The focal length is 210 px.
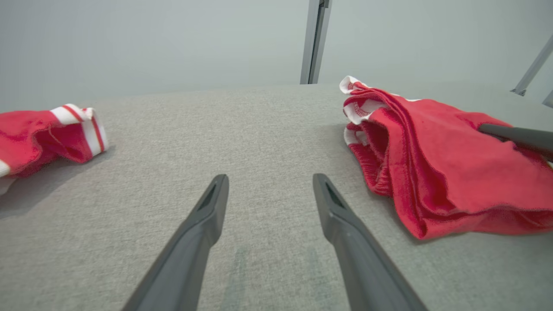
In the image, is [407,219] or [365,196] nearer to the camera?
[407,219]

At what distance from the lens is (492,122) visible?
20.8 centimetres

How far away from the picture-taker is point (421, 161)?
15.4 cm

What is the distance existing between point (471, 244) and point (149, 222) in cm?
24.3

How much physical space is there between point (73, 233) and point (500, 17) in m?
1.202

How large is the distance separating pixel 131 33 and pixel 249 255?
0.636 m

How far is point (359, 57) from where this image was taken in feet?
2.258

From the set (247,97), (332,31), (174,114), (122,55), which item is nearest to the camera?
(174,114)

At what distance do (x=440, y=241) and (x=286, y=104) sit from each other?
0.784 feet

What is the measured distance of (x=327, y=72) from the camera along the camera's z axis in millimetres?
703

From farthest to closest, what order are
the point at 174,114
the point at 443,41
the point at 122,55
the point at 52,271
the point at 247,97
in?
the point at 443,41 > the point at 122,55 > the point at 247,97 > the point at 174,114 > the point at 52,271

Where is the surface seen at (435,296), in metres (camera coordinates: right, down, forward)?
(0.101, 0.083, 0.129)

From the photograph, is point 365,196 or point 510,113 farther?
point 510,113

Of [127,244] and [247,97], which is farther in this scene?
[247,97]

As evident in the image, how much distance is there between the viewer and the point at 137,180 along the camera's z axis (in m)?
0.183

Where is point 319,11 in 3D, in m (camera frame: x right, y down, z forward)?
(0.124, -0.441, 0.591)

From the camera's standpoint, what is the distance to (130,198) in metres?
0.168

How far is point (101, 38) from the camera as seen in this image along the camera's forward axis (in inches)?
19.59

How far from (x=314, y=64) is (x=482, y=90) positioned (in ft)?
1.438

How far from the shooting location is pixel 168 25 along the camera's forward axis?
51.7cm

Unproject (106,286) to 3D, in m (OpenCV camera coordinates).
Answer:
(-0.102, 0.073, 0.122)

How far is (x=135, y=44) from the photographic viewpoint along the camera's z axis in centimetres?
52.6

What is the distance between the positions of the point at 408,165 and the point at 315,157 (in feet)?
0.270
